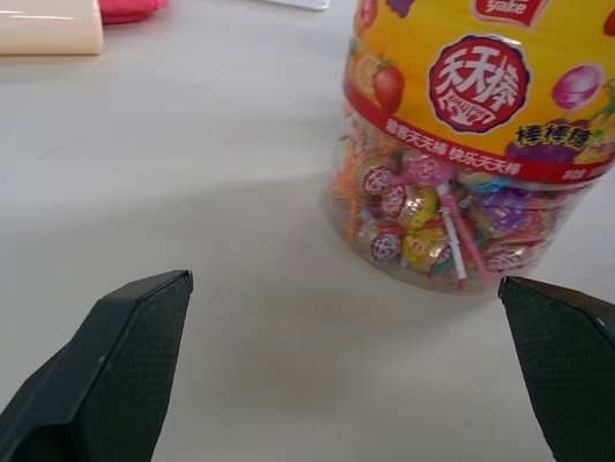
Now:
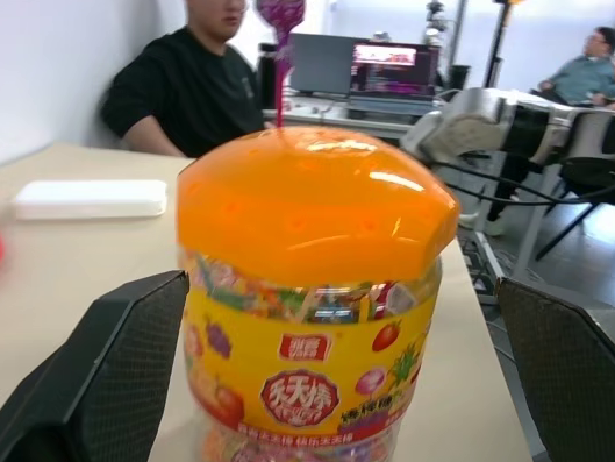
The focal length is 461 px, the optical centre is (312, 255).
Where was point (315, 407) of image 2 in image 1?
[490, 106]
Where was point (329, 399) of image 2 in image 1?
[513, 97]
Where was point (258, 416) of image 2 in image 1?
[417, 106]
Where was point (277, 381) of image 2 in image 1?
[457, 51]
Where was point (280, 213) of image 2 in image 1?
out of view
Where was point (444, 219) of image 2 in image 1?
out of view
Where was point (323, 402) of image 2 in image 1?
[504, 99]
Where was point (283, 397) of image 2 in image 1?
[455, 79]
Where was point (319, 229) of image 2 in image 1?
out of view
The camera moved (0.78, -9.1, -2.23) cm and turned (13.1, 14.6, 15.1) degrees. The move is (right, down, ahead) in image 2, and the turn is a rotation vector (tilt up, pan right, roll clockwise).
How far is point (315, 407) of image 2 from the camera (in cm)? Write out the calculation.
In image 1: (490, 106)
Lens distortion: small
With the camera's turn undone = (490, 106) rotated by (-13.1, -14.6, -15.1) degrees = (333, 198)
Disparity in y = 198 - 407 = -209 px
Pixels from centre = 198 - 255 = -57 px
Depth = (focal length * move down - pixels from centre * move ahead) / disparity = (461 * (-9.1) - (-57) * (-2.23)) / (-209) = (-4195.1 - 127.11) / (-209) = -4322.21 / (-209) = 20.7 cm
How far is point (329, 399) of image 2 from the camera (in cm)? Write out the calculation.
In image 1: (513, 97)
Lens distortion: small
With the camera's turn undone = (513, 97) rotated by (-13.1, -14.6, -15.1) degrees = (350, 187)
Disparity in y = 187 - 399 = -212 px
Pixels from centre = 187 - 255 = -68 px
Depth = (focal length * move down - pixels from centre * move ahead) / disparity = (461 * (-9.1) - (-68) * (-2.23)) / (-212) = (-4195.1 - 151.64) / (-212) = -4346.74 / (-212) = 20.5 cm
